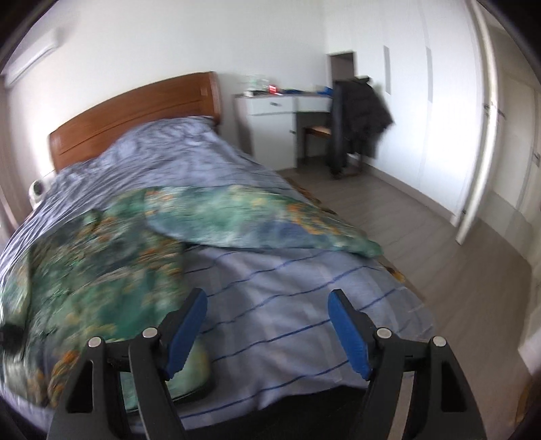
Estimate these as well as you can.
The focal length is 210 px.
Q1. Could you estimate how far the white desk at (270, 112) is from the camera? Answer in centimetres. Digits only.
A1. 154

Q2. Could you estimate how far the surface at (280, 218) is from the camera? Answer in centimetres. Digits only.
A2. 33

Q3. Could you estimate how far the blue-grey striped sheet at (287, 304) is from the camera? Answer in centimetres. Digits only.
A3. 23

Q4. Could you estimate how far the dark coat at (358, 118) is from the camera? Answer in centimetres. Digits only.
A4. 141

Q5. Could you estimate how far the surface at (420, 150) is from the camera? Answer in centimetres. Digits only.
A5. 129

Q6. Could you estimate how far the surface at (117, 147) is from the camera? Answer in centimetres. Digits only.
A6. 122

